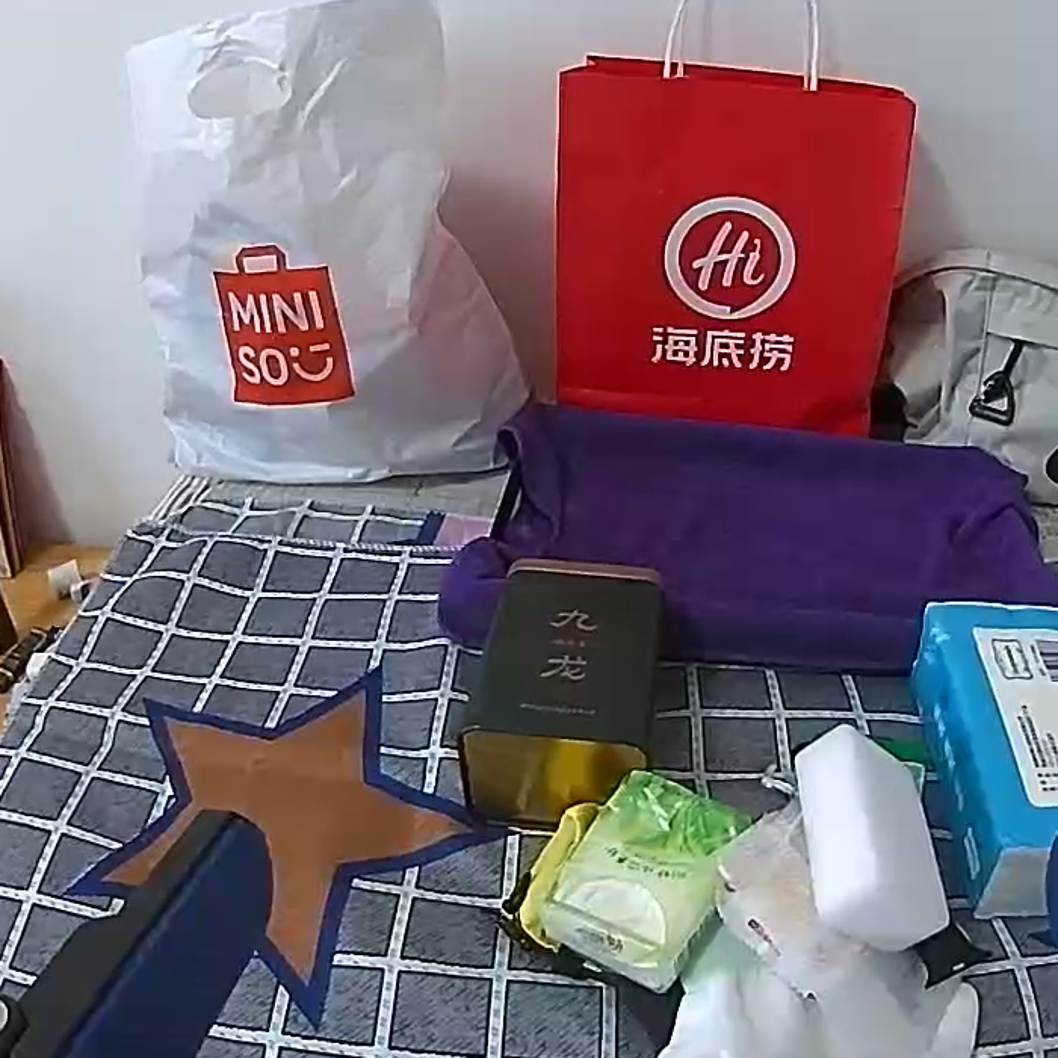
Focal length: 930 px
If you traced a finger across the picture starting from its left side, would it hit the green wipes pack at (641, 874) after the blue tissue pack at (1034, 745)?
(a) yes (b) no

b

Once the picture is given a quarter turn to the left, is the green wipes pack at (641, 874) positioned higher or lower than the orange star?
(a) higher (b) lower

a

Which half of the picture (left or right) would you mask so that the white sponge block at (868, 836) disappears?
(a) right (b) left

a

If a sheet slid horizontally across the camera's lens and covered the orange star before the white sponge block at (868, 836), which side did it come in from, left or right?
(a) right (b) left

b

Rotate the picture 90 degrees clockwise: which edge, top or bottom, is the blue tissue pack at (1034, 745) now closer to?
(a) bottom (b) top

a

